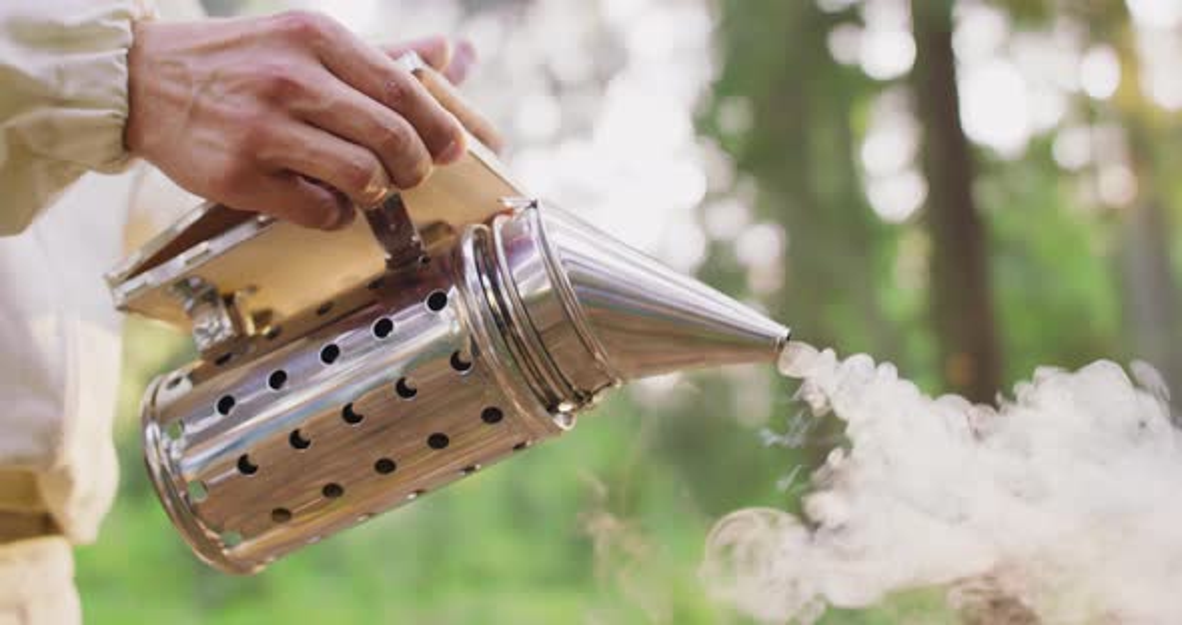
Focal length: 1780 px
What's the overall length of the conical smoker nozzle? In inches, please. 5
Estimate how far the conical smoker nozzle at (x=620, y=307) lies from the bee smoker at (x=391, y=355) in the physical scene. In inches, please. 4
how long the bee smoker is? In inches, please. 11
Where along the depth axis is the conical smoker nozzle, counting from the camera? In inches, please. 29
